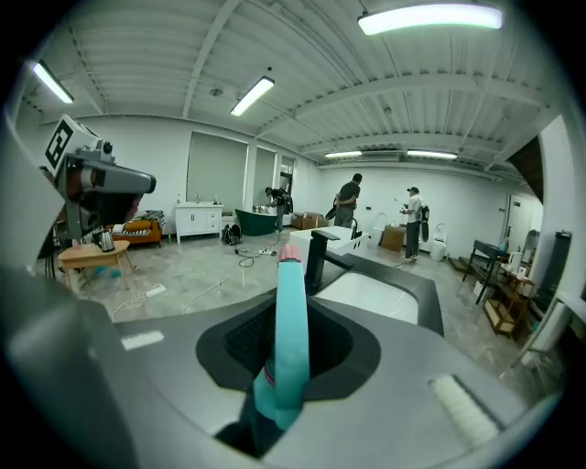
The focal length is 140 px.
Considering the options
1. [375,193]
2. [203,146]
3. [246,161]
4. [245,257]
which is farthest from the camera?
[375,193]

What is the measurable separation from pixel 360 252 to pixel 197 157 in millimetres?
4300

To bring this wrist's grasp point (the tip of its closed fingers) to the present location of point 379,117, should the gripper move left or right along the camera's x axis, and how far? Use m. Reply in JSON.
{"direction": "right", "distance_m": 1.787}

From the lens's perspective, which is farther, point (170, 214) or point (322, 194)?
point (322, 194)

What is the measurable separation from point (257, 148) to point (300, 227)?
300.9 cm

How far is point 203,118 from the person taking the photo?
2.392m

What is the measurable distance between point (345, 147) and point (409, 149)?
198.5cm

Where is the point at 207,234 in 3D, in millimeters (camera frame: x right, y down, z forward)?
(-2271, 100, 3359)

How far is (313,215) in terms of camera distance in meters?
4.571

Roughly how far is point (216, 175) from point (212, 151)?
0.651m

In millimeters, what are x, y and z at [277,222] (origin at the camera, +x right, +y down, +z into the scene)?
(-441, -245, 4122)

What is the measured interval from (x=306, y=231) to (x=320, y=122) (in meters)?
2.675

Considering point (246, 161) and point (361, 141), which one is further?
point (246, 161)

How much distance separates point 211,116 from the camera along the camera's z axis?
2477mm

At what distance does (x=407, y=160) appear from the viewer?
332.0 centimetres

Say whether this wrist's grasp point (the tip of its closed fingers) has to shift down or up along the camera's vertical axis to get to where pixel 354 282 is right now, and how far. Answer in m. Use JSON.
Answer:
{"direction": "down", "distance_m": 0.162}

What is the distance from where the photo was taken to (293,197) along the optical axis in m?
5.245

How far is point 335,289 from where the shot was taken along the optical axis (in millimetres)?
473

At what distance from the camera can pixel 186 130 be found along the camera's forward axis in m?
2.429

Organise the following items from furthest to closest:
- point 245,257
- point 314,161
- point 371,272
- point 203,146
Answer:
point 314,161, point 203,146, point 245,257, point 371,272

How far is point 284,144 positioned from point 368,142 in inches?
101.05

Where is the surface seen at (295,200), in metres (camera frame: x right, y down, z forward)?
(0.104, -1.177, 5.326)

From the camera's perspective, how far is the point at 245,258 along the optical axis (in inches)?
91.40

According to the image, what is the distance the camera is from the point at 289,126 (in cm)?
317.3

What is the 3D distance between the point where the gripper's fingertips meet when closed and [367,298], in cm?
46.7

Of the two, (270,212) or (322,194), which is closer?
(270,212)

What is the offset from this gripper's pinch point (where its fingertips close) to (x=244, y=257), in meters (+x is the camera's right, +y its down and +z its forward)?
(-0.839, 0.437, 2.256)
